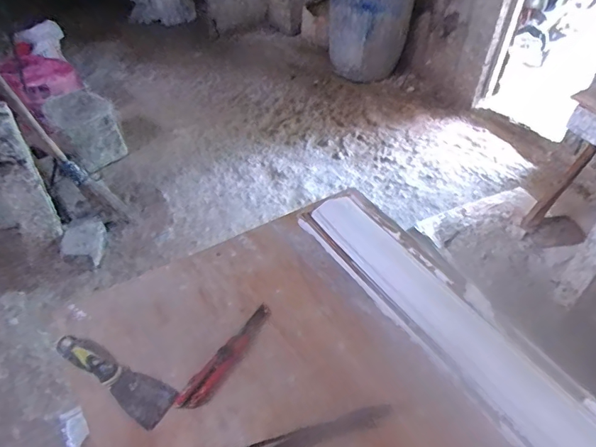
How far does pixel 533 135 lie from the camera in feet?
8.22

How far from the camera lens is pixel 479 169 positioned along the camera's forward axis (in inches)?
91.61

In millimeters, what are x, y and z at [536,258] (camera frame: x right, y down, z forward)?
(997, 147, 1896)

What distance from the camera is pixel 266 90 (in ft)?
8.96

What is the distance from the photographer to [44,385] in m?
1.44

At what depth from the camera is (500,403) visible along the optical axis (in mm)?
597

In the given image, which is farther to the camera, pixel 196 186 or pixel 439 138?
pixel 439 138

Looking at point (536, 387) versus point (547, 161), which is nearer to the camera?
point (536, 387)

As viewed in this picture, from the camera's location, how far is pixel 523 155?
2417 millimetres

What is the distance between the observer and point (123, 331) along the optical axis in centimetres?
69.0

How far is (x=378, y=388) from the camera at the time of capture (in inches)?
25.27

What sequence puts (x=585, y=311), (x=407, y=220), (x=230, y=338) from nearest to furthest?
1. (x=230, y=338)
2. (x=585, y=311)
3. (x=407, y=220)

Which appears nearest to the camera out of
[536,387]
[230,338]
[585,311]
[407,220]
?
[536,387]

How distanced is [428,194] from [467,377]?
165.8 centimetres

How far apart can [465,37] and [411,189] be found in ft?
3.17

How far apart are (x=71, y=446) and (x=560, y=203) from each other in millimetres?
2249

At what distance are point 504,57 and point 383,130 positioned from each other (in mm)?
795

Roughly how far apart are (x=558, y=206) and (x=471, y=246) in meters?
0.61

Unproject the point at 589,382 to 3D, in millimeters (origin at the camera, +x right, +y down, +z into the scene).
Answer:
(1006, 550, 1563)

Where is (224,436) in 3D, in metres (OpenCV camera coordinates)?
(-0.094, 0.273, 0.579)

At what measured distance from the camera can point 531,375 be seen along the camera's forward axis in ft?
1.96

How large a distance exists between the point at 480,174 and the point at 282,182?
101.3 cm

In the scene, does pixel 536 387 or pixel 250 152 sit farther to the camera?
pixel 250 152
